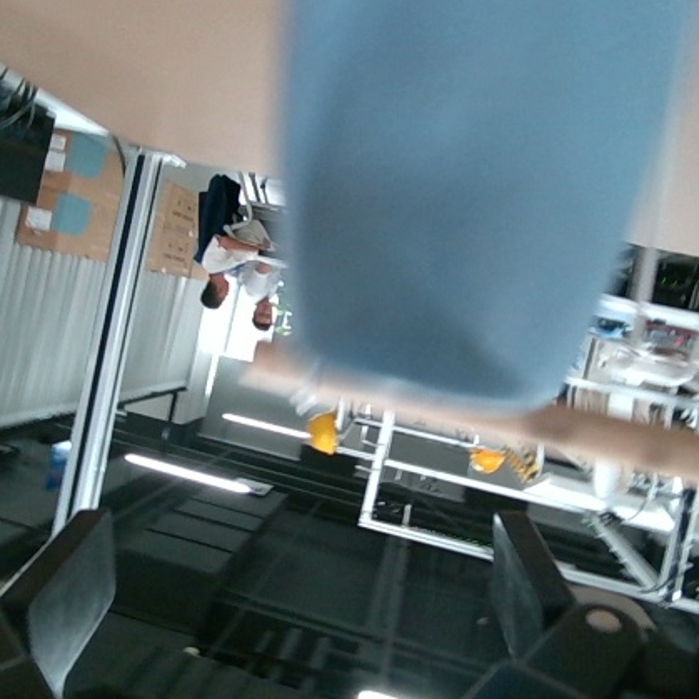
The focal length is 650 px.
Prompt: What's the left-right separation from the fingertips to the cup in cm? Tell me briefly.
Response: 3.7 cm right, more or less.

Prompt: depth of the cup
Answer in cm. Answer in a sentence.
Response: I'd estimate 13.1 cm.

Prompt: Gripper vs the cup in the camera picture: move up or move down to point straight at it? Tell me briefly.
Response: Direction: up.

